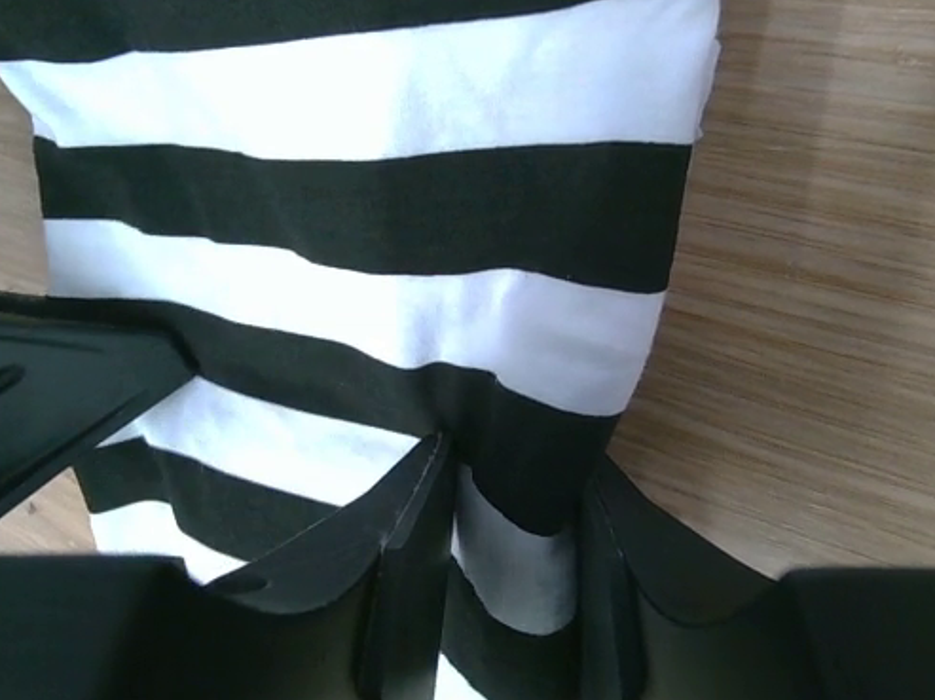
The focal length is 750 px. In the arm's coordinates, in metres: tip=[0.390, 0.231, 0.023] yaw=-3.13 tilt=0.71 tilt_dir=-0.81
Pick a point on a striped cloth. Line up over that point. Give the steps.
Striped cloth: at (372, 148)
Going straight down, the gripper lands at: (529, 436)
Offset right in the picture: about -0.016 m
Offset up in the picture: about 0.060 m
Picture right, in the arm's axes = (cos(yaw), sin(yaw)) = (cos(-3.13), sin(-3.13)) = (-1.000, -0.012)
Picture up, in the arm's axes = (-sin(yaw), cos(yaw)) = (0.012, -1.000)
Move = offset right * picture right + offset up * picture up = -0.016 * (-1.000, -0.012) + 0.060 * (0.012, -1.000) = (0.017, -0.060) m
Target = tip + move = (0.390, 0.231) + (0.017, -0.060) = (0.407, 0.171) m
Length of the move = sqrt(0.017^2 + (-0.060)^2) = 0.062 m
Already lined up (within 0.02 m)? 0.062 >= 0.02, so no
